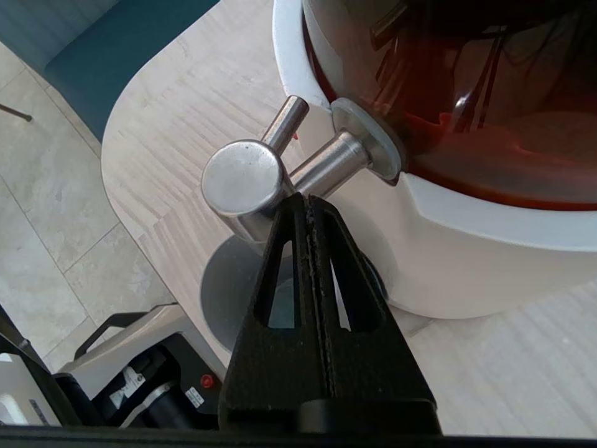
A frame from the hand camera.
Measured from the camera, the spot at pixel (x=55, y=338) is 1229 millimetres away.
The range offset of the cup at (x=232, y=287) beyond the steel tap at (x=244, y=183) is 108 millimetres.
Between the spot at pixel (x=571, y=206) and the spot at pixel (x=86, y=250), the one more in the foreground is the spot at pixel (x=571, y=206).
